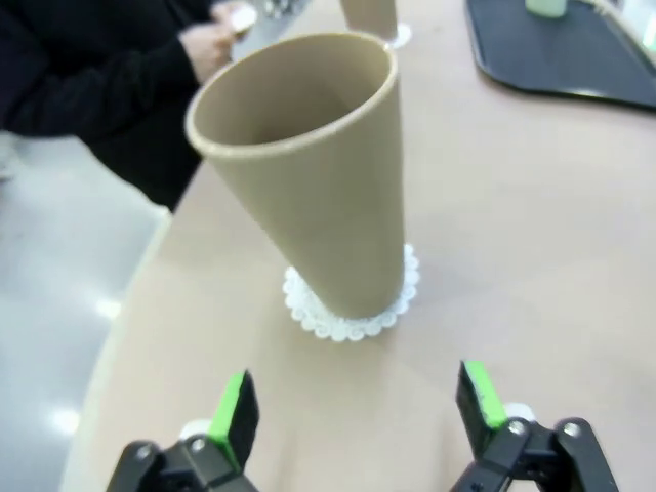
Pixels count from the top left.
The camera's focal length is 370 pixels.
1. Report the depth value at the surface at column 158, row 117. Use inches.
approx. 20.3 in
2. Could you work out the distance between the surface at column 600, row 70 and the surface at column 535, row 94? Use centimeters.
approx. 12.7 cm
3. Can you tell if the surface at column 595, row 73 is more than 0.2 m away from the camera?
yes
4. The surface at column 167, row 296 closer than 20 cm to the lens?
no
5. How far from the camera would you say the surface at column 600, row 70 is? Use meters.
approx. 0.330 m
